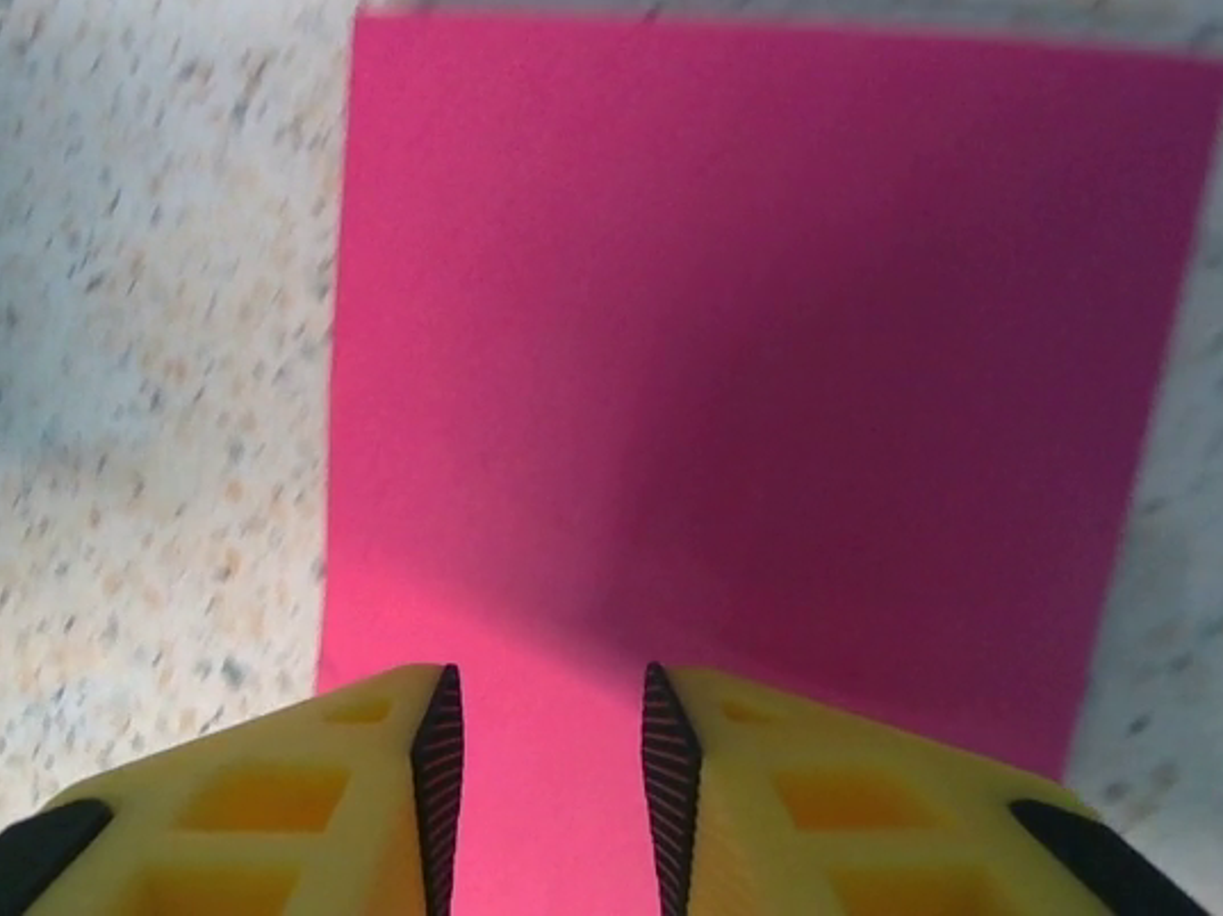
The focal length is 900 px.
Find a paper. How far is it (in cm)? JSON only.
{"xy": [752, 336], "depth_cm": 10.3}
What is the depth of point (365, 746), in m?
0.07
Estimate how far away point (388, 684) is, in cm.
8.3
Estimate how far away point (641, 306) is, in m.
0.11
